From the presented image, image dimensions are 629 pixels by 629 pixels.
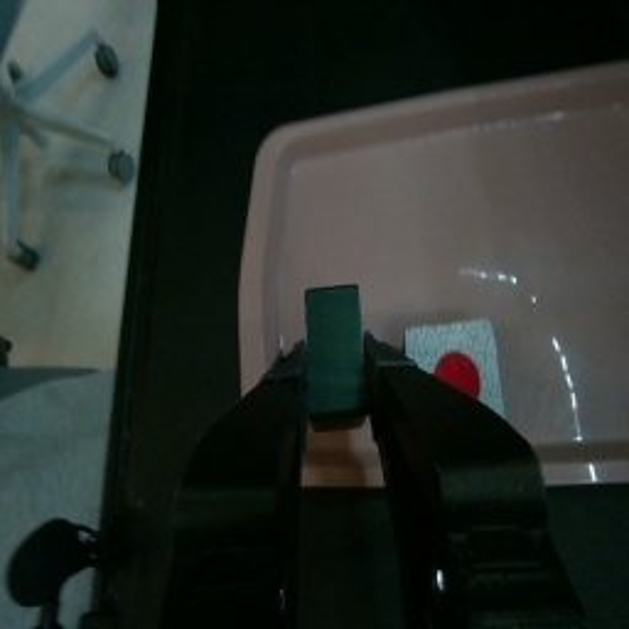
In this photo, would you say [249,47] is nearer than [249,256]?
No

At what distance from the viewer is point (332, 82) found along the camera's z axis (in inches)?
10.02

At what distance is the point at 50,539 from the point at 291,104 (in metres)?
0.224

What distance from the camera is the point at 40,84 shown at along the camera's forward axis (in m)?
1.060

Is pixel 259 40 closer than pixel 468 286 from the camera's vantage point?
No

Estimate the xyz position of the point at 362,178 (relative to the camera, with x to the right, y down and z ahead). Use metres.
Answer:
(0.027, -0.059, 0.227)

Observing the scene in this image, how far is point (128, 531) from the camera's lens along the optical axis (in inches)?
7.70

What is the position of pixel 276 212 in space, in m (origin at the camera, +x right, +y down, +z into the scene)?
(-0.024, -0.044, 0.227)

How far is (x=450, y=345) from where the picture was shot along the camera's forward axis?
16.8cm

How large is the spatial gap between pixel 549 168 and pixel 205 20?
25.6 cm

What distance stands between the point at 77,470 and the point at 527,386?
0.374 metres

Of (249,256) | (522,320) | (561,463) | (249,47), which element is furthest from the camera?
(249,47)

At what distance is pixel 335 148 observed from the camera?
23.5 cm

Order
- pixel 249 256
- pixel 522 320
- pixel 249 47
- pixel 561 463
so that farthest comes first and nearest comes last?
pixel 249 47 > pixel 249 256 > pixel 522 320 > pixel 561 463

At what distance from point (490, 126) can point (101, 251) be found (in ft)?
3.500

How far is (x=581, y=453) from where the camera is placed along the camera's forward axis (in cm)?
16.3

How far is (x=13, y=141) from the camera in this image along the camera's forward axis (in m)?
1.055

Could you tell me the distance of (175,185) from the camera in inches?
10.04

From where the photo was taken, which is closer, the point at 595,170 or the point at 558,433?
the point at 558,433

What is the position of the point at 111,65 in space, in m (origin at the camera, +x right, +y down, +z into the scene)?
(-0.613, -0.555, 1.143)

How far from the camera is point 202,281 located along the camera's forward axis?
0.230m

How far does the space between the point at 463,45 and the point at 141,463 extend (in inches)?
10.48

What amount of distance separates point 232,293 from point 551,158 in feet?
0.608
